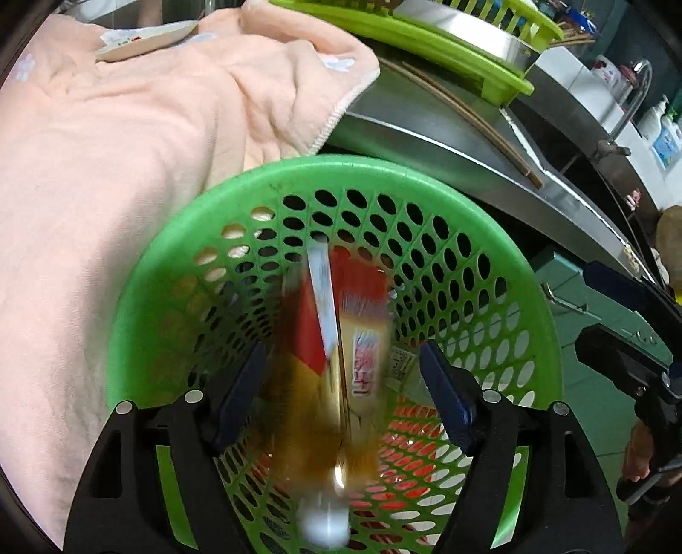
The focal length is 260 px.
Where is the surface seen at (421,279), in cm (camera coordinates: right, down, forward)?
(7.4, 0.4, 23.9)

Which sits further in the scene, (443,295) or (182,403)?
(443,295)

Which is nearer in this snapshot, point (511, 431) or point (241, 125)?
point (511, 431)

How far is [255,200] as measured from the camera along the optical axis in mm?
150

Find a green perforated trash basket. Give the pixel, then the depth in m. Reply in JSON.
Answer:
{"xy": [170, 272], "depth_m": 0.114}

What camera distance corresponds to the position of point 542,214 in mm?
176

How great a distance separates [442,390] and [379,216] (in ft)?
0.490

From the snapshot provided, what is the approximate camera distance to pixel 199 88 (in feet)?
0.356

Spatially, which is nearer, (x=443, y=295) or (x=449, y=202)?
(x=449, y=202)

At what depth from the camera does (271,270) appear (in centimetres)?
21.4

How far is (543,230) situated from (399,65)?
260 mm

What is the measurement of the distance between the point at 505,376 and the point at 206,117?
270 millimetres

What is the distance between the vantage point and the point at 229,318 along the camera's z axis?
0.195m

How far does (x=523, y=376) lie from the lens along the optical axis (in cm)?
15.2

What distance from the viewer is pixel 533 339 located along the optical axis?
152 mm

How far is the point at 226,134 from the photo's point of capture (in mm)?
128

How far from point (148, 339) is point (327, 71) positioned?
0.693 ft

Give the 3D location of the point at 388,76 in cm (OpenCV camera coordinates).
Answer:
(4.7, -20.4, 21.1)
